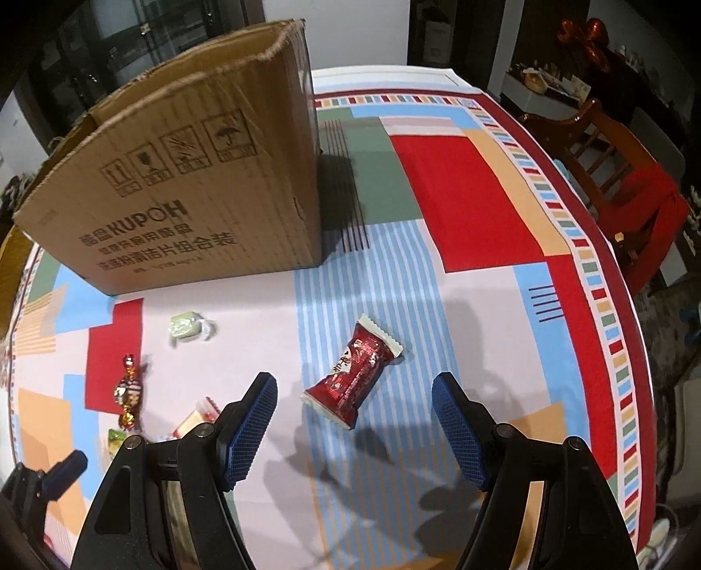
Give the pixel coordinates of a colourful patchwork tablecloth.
<465, 193>
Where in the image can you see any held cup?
No held cup in view, so I can't say.
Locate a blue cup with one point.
I don't see the blue cup anywhere in the frame.
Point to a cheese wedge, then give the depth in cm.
There isn't a cheese wedge in this view.
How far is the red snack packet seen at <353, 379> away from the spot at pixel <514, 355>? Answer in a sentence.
The spot at pixel <514, 355> lies at a distance from the red snack packet seen at <353, 379> of about 11.5 cm.
